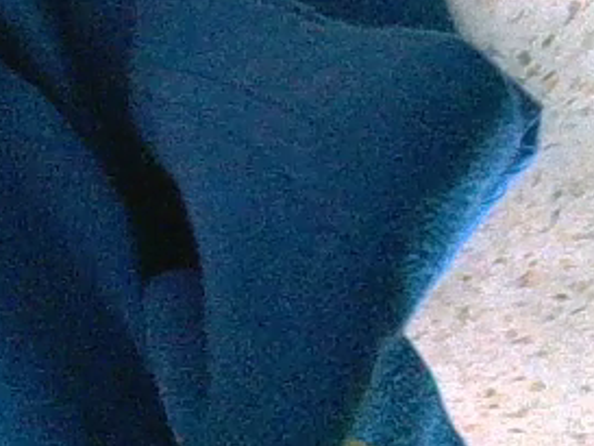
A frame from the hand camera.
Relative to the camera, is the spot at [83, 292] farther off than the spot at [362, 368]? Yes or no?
yes
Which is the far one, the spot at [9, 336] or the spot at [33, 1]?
the spot at [33, 1]
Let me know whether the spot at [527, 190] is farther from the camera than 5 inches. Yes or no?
yes
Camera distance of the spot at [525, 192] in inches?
8.4 inches
